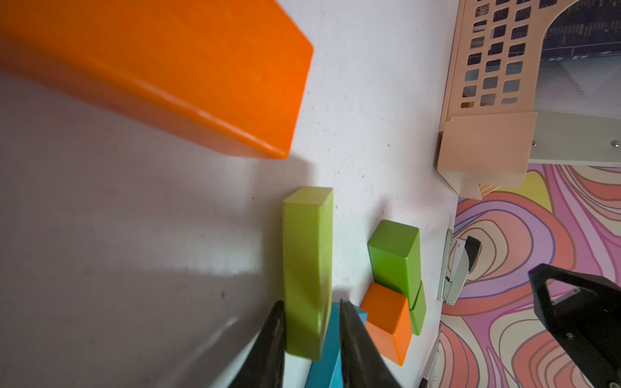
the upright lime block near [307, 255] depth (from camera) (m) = 0.082
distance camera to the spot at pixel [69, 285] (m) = 0.048
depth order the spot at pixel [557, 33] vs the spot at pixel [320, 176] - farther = spot at pixel [557, 33]
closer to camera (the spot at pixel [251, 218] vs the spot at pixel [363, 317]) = spot at pixel [251, 218]
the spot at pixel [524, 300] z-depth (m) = 0.527
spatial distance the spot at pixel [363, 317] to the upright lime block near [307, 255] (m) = 0.088
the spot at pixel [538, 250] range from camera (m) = 0.513
